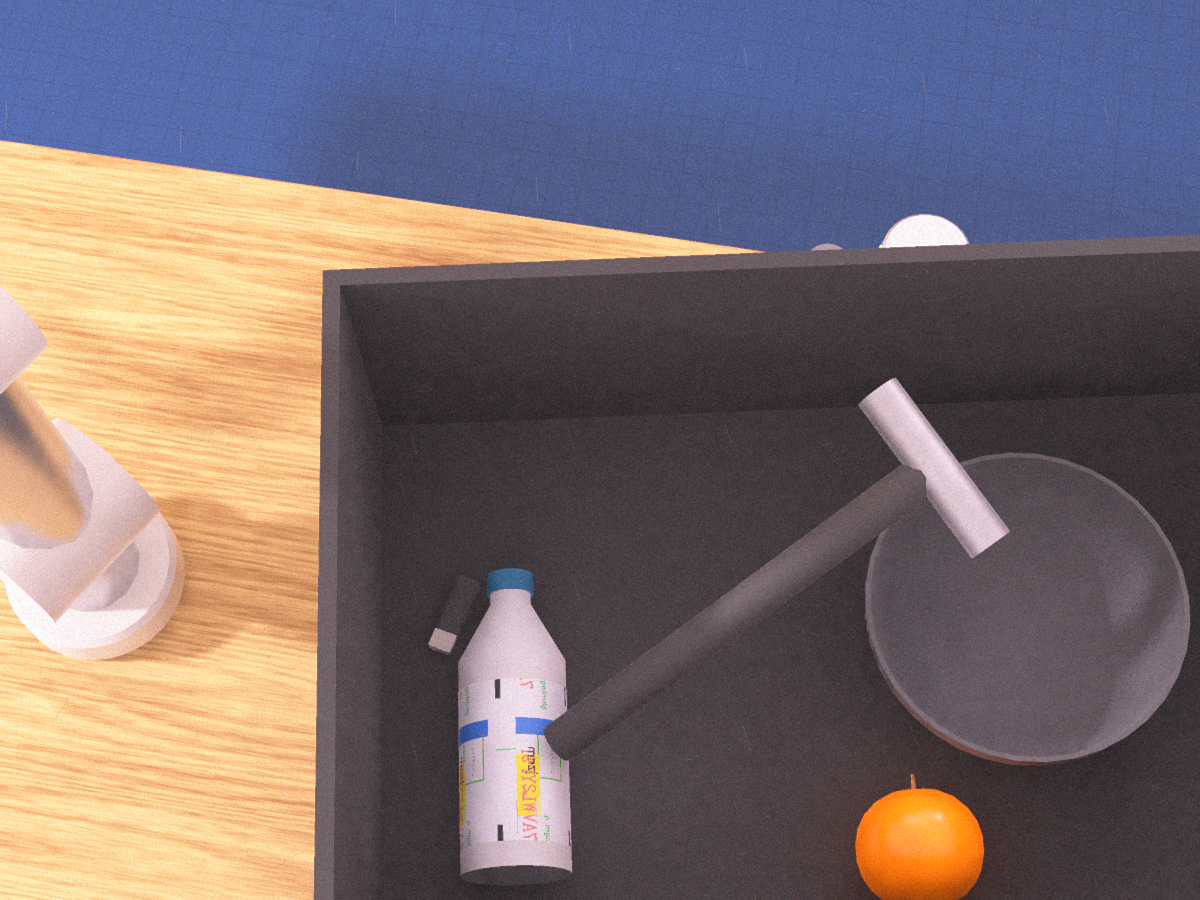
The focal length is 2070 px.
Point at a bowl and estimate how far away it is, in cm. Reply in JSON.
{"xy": [1030, 615], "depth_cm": 135.3}
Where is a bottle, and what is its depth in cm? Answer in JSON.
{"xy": [512, 744], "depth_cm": 126.2}
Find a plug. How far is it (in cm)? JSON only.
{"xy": [454, 614], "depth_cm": 135.2}
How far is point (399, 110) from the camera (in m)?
2.206
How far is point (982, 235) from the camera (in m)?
2.140
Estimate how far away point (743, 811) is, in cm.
131.3
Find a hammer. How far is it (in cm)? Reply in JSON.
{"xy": [799, 566], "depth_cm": 120.7}
